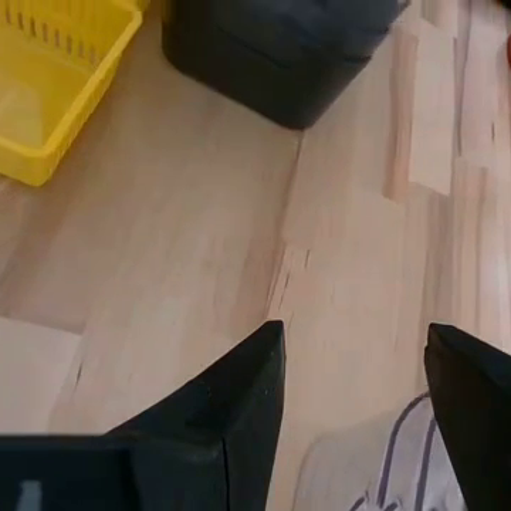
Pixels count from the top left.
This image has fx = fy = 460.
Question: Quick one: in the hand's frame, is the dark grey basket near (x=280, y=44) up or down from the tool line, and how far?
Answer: up by 3.1 inches

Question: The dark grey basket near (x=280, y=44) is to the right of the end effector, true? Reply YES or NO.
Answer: NO

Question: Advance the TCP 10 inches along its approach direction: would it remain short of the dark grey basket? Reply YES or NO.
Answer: NO

